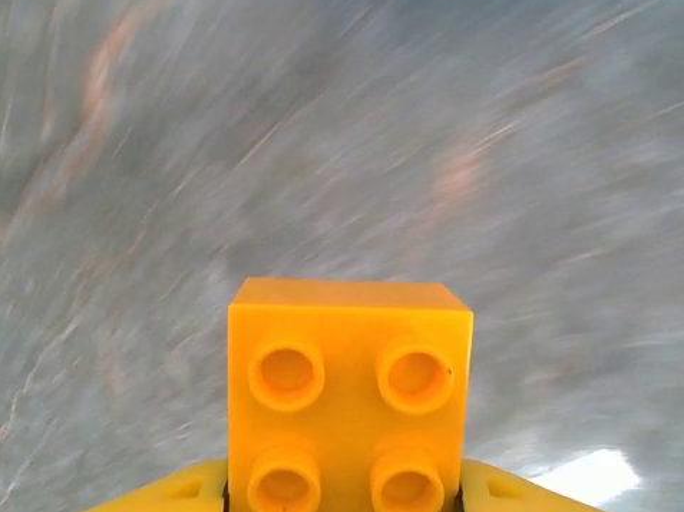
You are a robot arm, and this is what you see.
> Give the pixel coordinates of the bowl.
There isn't a bowl in this view.
